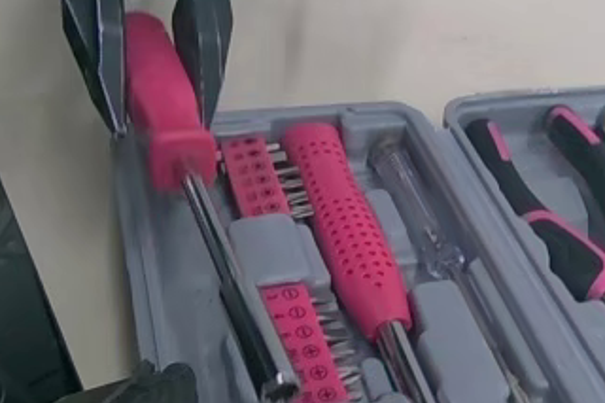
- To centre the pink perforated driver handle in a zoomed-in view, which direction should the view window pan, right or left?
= left
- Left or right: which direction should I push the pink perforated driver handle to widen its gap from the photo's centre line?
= left
